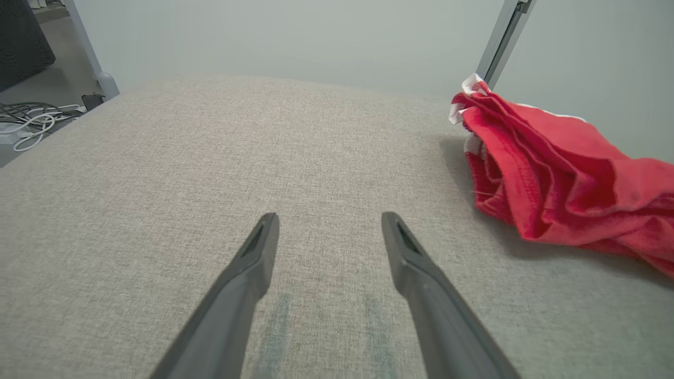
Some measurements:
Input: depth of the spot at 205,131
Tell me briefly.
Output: Estimated at 251 mm.
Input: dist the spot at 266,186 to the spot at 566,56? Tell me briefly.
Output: Approximately 792 mm.
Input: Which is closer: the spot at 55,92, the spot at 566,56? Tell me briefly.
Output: The spot at 566,56 sits closer.
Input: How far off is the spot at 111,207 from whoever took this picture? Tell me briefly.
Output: The spot at 111,207 sits about 176 mm away.
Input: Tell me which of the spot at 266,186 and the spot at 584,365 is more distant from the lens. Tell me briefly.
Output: The spot at 266,186 sits farther back.
